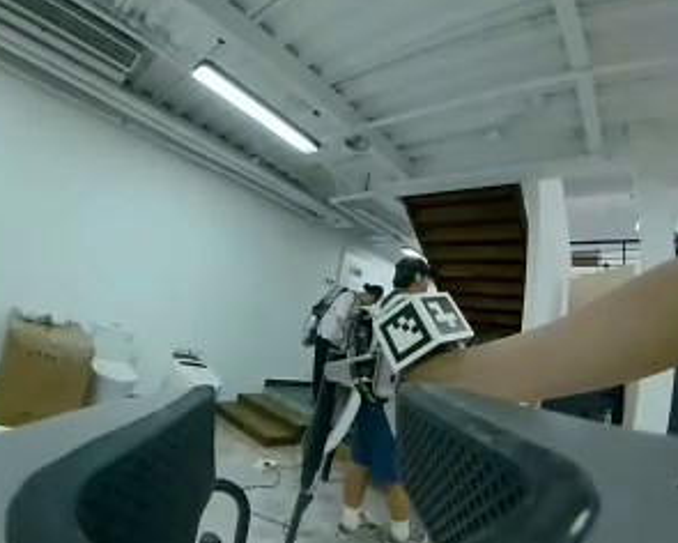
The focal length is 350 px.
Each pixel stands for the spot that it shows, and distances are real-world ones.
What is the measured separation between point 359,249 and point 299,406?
2511mm

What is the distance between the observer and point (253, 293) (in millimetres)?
4010

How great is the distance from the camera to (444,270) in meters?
4.26

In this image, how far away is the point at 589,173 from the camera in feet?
7.91

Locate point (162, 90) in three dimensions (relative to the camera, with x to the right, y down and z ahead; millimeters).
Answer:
(-1691, -1707, 2770)

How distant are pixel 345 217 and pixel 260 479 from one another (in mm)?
3127

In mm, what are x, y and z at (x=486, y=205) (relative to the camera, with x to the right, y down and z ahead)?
(1560, -662, 3495)

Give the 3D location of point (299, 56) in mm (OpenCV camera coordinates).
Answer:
(-259, -1520, 2150)

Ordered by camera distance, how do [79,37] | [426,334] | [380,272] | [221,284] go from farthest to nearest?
[380,272] > [221,284] > [79,37] > [426,334]

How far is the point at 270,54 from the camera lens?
196.2 cm

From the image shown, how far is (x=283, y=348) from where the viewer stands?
14.405ft

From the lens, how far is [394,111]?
2.62 meters

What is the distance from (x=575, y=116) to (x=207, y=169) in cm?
345.1

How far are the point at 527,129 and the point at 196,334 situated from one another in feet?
11.96

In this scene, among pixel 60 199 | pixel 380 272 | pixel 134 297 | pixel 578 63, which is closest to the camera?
pixel 578 63

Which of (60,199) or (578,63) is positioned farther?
(60,199)

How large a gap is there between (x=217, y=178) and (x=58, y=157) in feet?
5.37

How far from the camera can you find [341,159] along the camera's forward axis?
3581 mm

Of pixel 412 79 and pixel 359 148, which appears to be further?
pixel 359 148

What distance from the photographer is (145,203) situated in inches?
117.08

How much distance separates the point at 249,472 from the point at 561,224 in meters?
4.21

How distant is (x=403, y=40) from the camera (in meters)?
1.87

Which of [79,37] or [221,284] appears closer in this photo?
[79,37]
